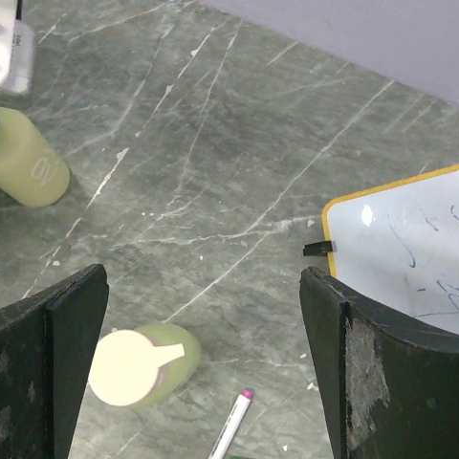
how far the bottle located at (24, 166) from gripper fingers
1. 218 mm 2. 144 mm 3. 329 mm
-> 3
